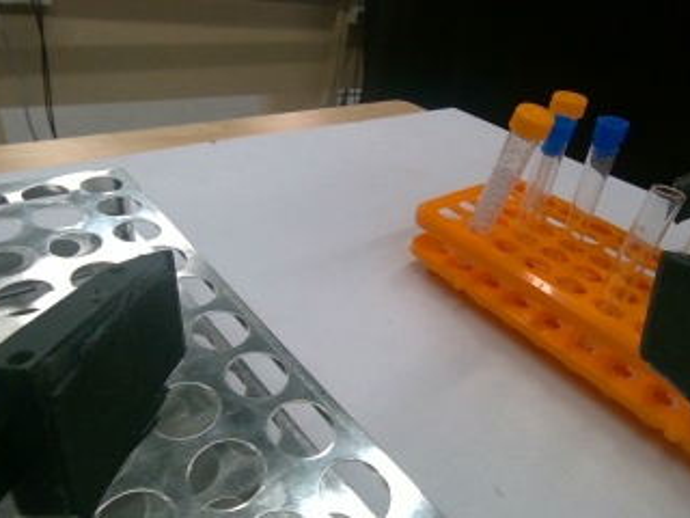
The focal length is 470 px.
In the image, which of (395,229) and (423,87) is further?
(423,87)

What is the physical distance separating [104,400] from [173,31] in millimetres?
1671

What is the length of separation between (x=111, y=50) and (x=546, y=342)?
61.14 inches

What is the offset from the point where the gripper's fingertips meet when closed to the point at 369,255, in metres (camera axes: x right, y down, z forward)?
(0.004, -0.009, 0.230)

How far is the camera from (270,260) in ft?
1.05

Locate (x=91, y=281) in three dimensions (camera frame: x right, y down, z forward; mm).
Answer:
(-41, 4, 78)

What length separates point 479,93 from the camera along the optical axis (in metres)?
1.39

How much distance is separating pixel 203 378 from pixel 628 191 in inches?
21.36

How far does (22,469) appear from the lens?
0.06 meters

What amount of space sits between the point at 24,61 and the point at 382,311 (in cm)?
145.7

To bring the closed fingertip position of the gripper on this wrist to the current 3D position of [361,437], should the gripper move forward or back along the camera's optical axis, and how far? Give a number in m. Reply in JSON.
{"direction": "forward", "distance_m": 0.020}

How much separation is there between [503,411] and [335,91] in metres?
1.84

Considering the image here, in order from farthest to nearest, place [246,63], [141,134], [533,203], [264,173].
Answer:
[246,63] → [141,134] → [264,173] → [533,203]

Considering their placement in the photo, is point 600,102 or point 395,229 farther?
point 600,102

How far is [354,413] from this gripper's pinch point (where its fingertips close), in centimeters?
13.3

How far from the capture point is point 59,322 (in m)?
0.07

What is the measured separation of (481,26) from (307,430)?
1.41 meters

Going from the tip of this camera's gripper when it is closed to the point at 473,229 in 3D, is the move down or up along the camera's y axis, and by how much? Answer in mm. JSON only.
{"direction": "up", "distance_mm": 25}

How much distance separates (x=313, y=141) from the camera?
50.9 centimetres

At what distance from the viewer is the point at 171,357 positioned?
8.6 cm

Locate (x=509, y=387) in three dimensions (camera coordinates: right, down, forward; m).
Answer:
(0.091, 0.071, 0.255)

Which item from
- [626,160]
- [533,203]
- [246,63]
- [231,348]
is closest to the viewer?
[231,348]

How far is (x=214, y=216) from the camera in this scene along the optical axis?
1.157 ft

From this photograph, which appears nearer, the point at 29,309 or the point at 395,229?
the point at 29,309

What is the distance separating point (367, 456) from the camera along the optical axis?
0.418ft

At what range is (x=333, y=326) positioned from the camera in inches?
10.80

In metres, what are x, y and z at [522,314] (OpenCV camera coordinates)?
(0.106, 0.033, 0.275)
